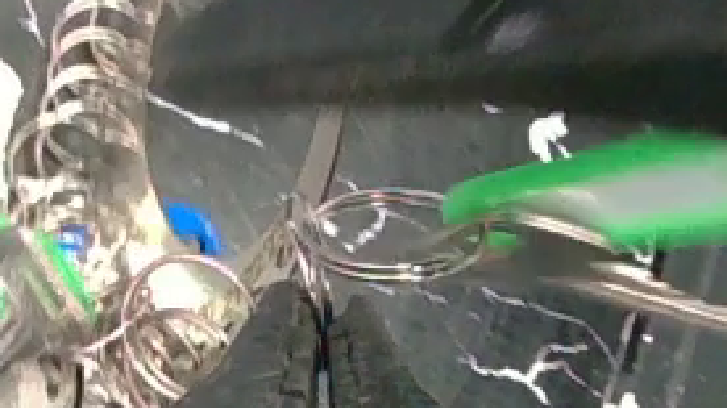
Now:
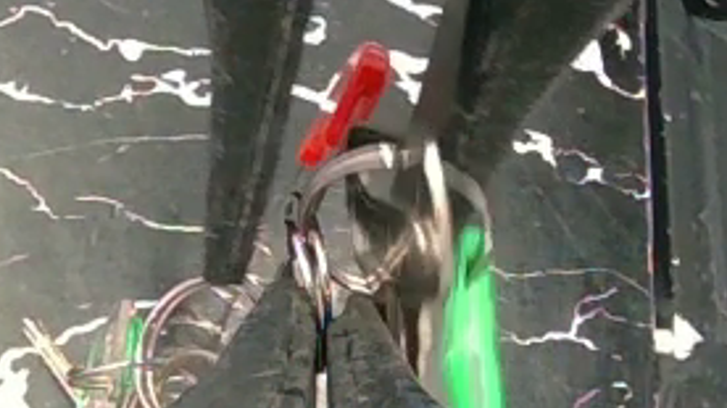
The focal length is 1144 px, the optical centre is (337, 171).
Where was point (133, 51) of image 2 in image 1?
out of view
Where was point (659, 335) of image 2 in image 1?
out of view
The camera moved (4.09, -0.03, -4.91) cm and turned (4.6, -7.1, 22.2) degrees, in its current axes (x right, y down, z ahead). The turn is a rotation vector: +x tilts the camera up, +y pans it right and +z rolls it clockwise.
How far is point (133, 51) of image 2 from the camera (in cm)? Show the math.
Match in image 1: out of view, so can't triangulate
Depth: about 34.5 cm
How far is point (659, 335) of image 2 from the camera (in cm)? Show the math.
Match in image 1: out of view, so can't triangulate
Depth: about 36.5 cm
